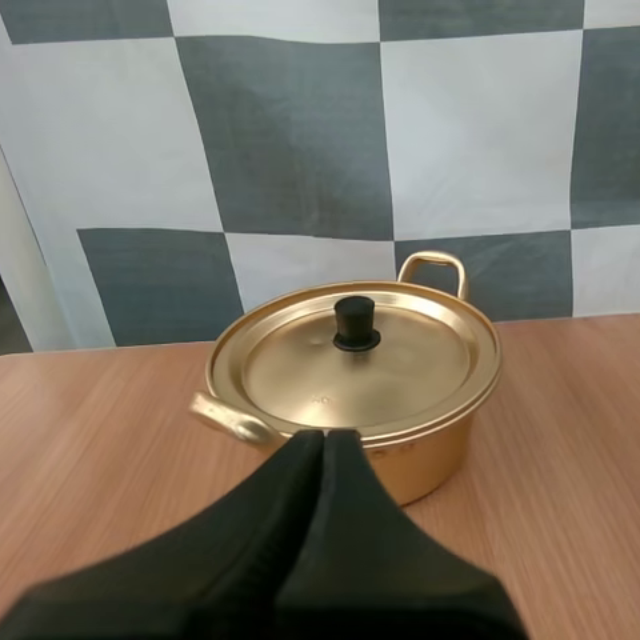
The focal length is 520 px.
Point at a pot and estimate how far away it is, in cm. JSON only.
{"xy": [391, 360], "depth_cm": 29.7}
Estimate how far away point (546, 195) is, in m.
0.448
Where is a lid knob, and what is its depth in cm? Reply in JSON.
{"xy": [355, 310], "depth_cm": 30.3}
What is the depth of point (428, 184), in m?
0.442
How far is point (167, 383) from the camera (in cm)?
40.8
